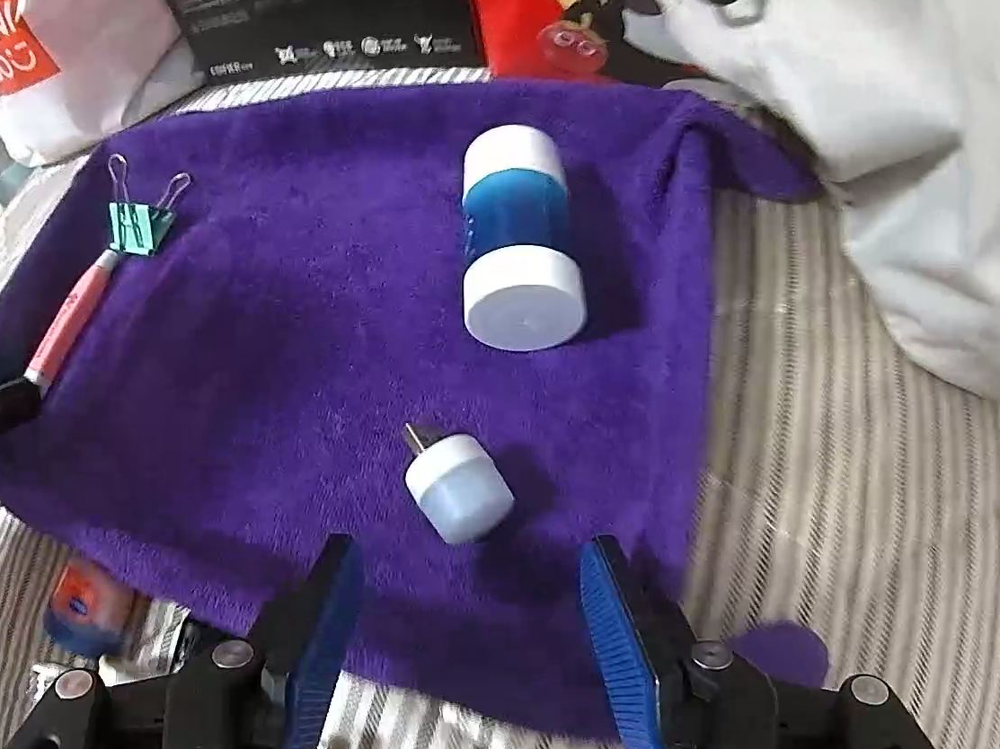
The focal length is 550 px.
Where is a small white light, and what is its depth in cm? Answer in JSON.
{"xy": [459, 486], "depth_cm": 13.9}
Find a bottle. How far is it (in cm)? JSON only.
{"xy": [522, 237], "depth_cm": 15.5}
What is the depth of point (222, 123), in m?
0.23
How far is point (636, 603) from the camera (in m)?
0.09
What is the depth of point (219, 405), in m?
0.19
